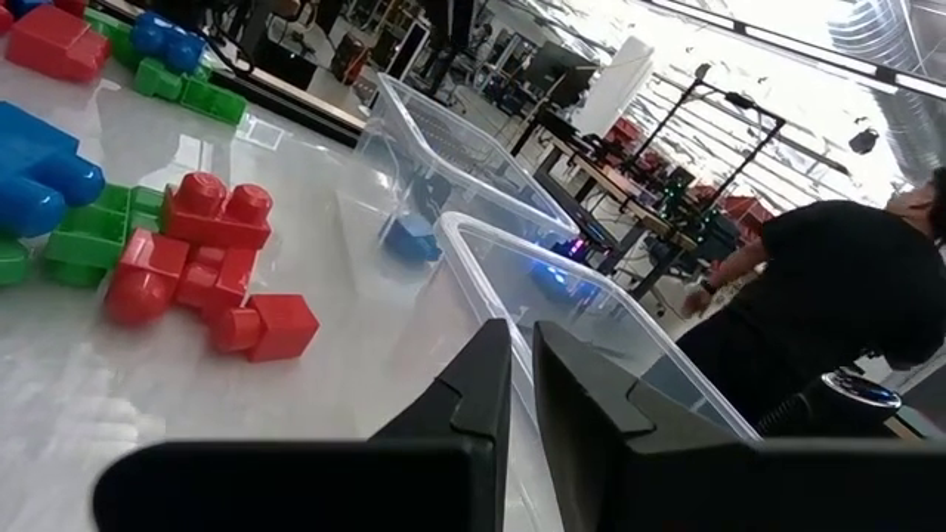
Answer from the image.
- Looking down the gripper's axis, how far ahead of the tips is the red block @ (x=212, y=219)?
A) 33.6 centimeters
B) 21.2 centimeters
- B)
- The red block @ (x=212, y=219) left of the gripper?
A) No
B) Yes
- B)
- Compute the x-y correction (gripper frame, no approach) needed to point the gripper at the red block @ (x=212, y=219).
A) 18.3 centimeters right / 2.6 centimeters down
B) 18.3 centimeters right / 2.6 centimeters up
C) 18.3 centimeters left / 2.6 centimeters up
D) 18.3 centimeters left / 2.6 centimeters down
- D)
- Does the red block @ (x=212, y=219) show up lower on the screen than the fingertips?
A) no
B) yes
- A)
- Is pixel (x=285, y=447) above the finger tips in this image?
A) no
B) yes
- A)
